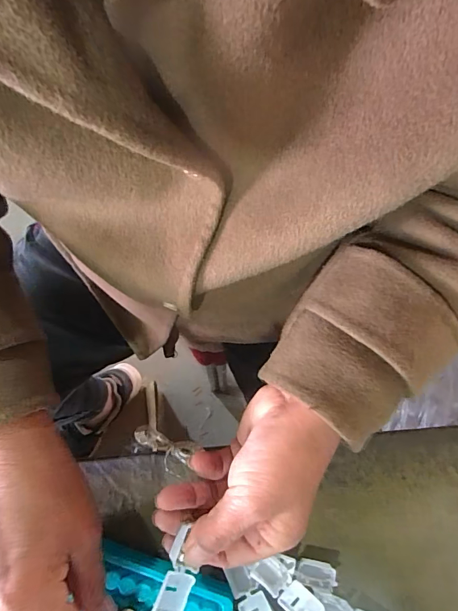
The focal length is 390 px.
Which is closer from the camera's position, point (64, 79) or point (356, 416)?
point (64, 79)

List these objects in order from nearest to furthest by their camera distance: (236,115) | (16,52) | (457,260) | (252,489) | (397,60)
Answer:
(16,52) → (397,60) → (236,115) → (252,489) → (457,260)

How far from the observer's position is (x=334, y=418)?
0.206 meters

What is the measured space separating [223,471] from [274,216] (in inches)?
6.47

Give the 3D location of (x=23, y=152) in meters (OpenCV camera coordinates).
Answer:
(-0.095, -0.071, 0.189)

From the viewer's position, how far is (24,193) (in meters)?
0.220

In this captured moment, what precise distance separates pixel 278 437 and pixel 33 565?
14.3cm

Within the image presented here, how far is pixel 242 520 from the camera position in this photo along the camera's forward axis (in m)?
0.206

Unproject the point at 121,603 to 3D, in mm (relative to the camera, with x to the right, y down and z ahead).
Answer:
(-71, 198, 247)

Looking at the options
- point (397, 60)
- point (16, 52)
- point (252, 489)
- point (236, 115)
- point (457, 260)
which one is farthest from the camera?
point (457, 260)

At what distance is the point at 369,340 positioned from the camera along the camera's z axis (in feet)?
0.714

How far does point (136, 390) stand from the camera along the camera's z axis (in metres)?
0.793

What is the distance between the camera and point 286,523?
0.700 ft

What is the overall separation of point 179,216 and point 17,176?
0.279 feet

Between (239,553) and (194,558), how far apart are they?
0.028 metres

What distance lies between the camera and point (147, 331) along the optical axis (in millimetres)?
427

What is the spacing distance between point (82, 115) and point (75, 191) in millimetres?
83

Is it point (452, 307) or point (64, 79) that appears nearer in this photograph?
point (64, 79)

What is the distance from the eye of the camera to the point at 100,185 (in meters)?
0.212

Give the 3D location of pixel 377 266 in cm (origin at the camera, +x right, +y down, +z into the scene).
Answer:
(8.9, -2.3, 23.5)

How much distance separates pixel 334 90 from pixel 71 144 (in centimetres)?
12.3

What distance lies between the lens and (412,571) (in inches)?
10.41

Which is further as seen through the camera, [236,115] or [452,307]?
[452,307]
